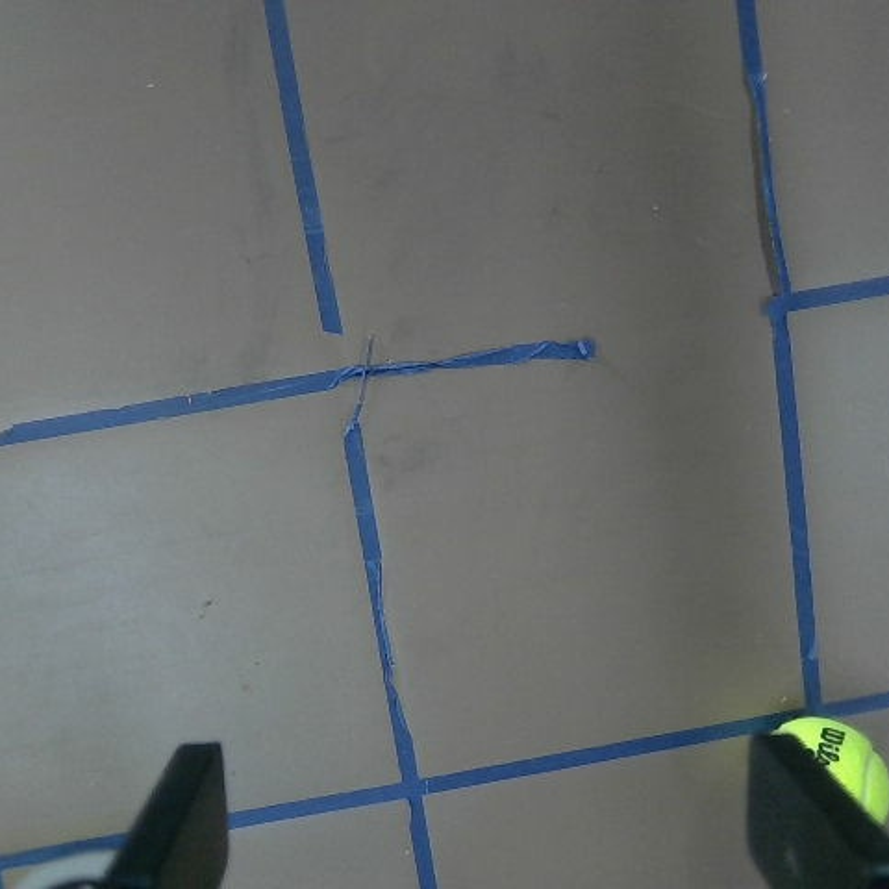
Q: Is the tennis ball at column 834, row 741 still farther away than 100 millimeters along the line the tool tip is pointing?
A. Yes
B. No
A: A.
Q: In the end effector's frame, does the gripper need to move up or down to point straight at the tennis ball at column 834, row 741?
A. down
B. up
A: A.
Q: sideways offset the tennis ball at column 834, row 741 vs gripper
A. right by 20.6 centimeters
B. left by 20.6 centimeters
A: A.
